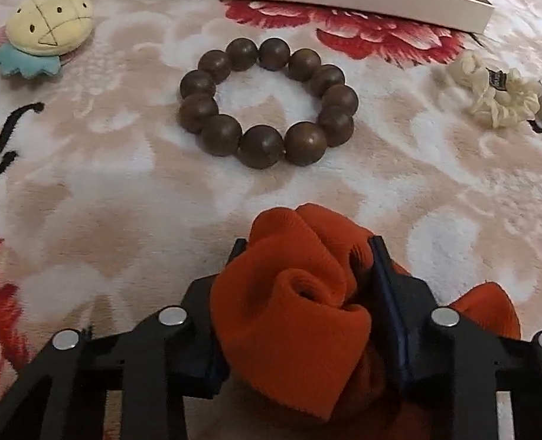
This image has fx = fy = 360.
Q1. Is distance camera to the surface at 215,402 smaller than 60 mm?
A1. no

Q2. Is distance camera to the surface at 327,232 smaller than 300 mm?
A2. yes

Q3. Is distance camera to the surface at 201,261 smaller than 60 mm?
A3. no

